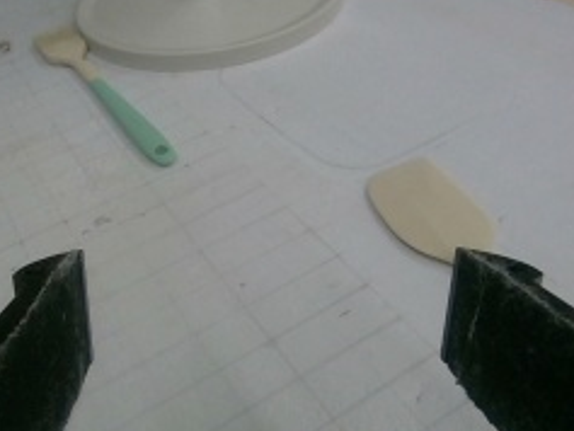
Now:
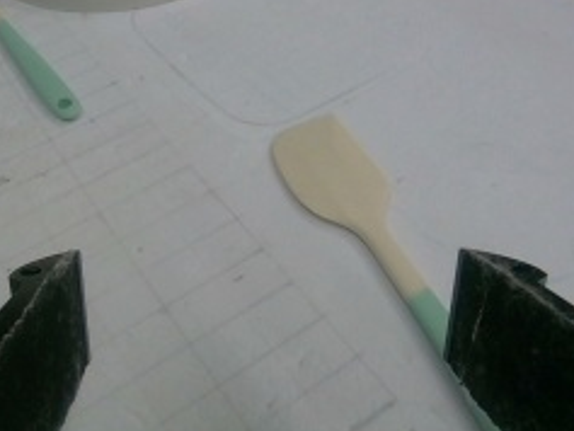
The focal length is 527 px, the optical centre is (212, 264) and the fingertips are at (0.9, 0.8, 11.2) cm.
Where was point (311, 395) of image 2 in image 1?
out of view
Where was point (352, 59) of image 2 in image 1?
[440, 106]
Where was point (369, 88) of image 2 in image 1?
[460, 133]
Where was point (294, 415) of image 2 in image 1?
out of view
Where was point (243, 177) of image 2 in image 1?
[341, 217]
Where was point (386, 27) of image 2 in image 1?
[471, 77]
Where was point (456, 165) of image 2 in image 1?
[559, 205]
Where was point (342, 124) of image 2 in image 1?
[436, 166]
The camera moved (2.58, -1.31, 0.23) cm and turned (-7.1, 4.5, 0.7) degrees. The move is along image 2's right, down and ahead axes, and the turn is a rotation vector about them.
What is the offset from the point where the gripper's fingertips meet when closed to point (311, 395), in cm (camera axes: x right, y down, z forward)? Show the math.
In image 1: out of view, so can't triangulate
Estimated depth ≈ 18.3 cm
Right of the camera = (x - centre x) × depth / focal length = (311 - 212) × 18.3 / 527 = 3.4 cm
Down from the camera = (y - centre y) × depth / focal length = (395 - 264) × 18.3 / 527 = 4.5 cm
Offset = (right, down, depth) - fingertips = (3.4, 4.5, 18.3) - (0.9, 0.8, 11.2) = (2.5, 3.7, 7.1) cm
Between the fingers? no
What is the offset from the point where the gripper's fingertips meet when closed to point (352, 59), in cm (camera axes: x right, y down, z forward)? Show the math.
In image 1: (440, 106)
Lens distortion: small
Corrected for the turn = (440, 106) rotated by (7.1, -4.5, -0.7) degrees = (399, 35)
Disparity in x = 399 - 352 = 47 px
Pixels from centre = 399 - 212 = 187 px
Depth = (focal length × move right - pixels from centre × move ahead) / disparity = (527 × 2.58 - 187 × 0.23) / 47 = (1359.66 - 43.01) / 47 = 1316.65 / 47 = 28.0 cm
Right of the camera = (x - centre x) × depth / focal length = (352 - 212) × 28.0 / 527 = 7.4 cm
Down from the camera = (y - centre y) × depth / focal length = (59 - 264) × 28.0 / 527 = -10.9 cm
Offset = (right, down, depth) - fingertips = (7.4, -10.9, 28.0) - (0.9, 0.8, 11.2) = (6.5, -11.7, 16.8) cm
Between the fingers? no
